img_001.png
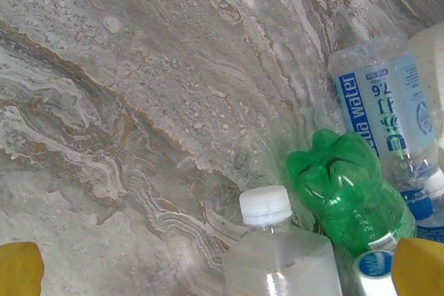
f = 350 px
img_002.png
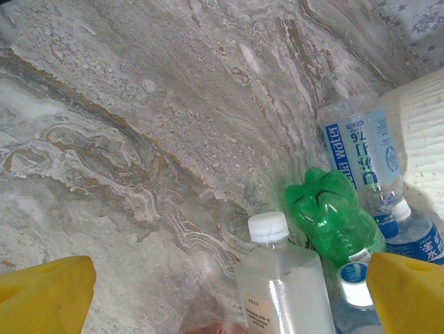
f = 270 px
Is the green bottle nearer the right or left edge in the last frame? right
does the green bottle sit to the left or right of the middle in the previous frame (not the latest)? right
